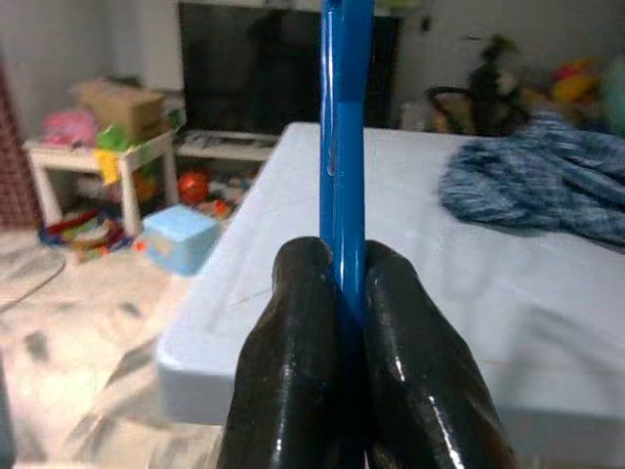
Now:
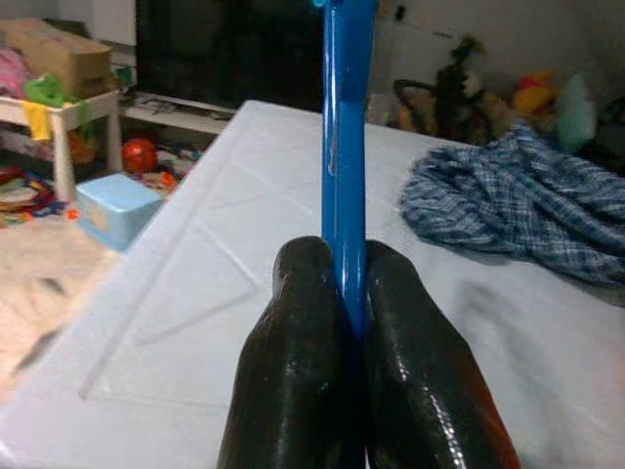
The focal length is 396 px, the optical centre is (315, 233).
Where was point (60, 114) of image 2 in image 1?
[125, 158]
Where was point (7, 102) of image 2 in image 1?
[82, 153]
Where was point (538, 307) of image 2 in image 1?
[573, 268]
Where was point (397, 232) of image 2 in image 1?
[436, 217]
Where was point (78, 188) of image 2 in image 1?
[144, 221]
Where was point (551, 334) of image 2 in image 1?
[585, 289]
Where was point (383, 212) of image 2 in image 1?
[422, 202]
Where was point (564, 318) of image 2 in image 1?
[600, 276]
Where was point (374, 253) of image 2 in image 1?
on the gripper
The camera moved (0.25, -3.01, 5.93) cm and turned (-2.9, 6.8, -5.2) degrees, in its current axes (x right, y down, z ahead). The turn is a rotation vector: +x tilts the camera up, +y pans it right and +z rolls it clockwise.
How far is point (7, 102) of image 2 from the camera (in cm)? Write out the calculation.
Match in image 1: (82, 153)
Lens distortion: small
Without the rotation = (82, 153) rotated by (2.9, -6.8, 5.2) degrees = (20, 99)
Shift in x = 20 - 7 = 13 px
Pixels from centre = 20 - 315 = -295 px
Depth = (focal length * move right - pixels from centre * move ahead) / shift = (396 * 0.25 - (-295) * 5.93) / 13 = (99 - (-1749.35)) / 13 = 1848.35 / 13 = 142.2 cm
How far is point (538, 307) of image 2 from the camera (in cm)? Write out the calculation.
Match in image 1: (573, 268)
Lens distortion: small
Without the rotation = (573, 268) rotated by (2.9, -6.8, 5.2) degrees = (507, 266)
Shift in y = 266 - 307 = -41 px
Pixels from centre = 266 - 233 = 33 px
Depth = (focal length * move down - pixels from centre * move ahead) / shift = (396 * (-3.01) - 33 * 5.93) / (-41) = (-1191.96 - 195.69) / (-41) = -1387.65 / (-41) = 33.8 cm
